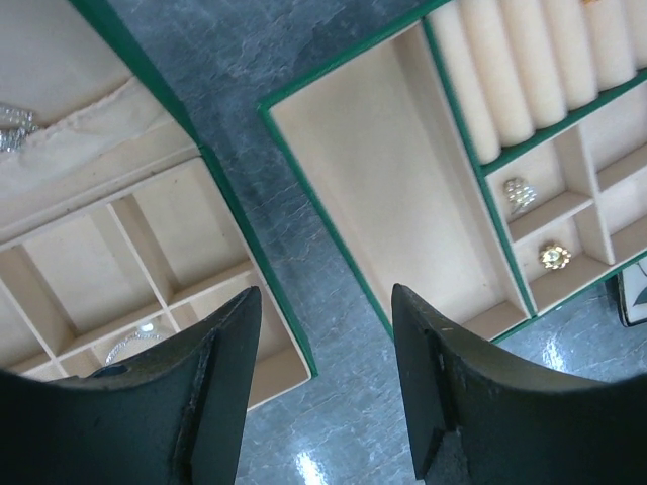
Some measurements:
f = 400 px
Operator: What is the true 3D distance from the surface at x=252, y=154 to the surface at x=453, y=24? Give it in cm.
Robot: 18.0
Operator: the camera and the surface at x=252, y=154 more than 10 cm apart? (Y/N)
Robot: Y
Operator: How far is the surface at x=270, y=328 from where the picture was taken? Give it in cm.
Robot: 31.9
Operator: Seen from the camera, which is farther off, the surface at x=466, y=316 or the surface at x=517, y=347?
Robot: surface at x=517, y=347
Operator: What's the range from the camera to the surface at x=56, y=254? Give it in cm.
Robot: 27.8
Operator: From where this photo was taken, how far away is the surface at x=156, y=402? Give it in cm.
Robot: 6.1
